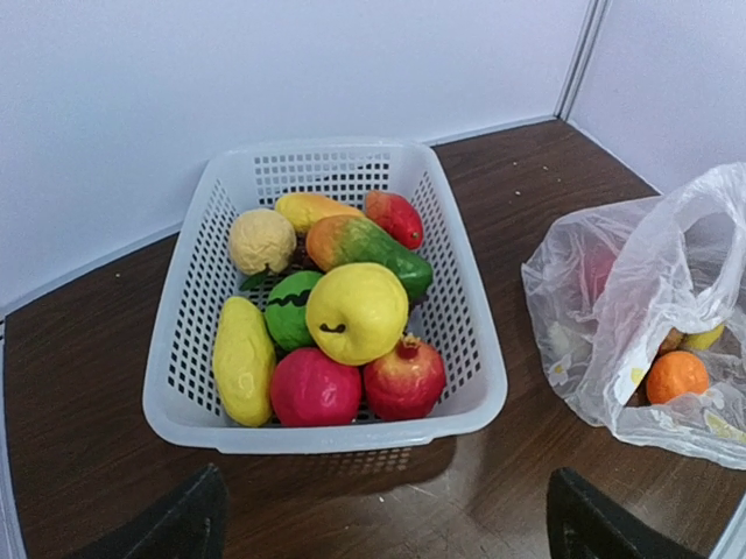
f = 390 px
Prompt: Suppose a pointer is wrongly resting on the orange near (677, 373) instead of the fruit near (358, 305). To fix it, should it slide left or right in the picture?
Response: left

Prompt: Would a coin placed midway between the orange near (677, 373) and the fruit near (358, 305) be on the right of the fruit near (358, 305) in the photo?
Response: yes

